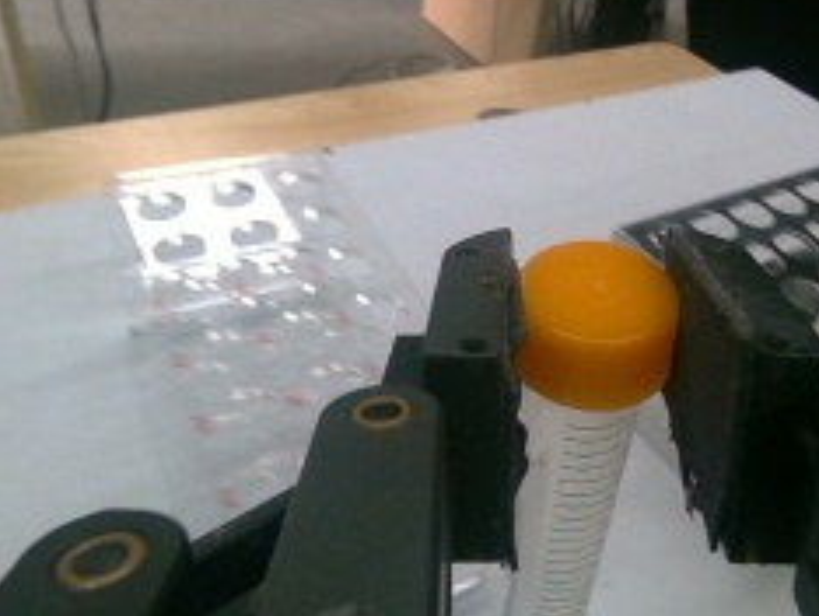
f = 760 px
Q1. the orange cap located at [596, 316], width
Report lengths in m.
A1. 0.019 m

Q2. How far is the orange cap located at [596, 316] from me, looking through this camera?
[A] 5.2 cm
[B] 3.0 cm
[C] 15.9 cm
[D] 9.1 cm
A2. D

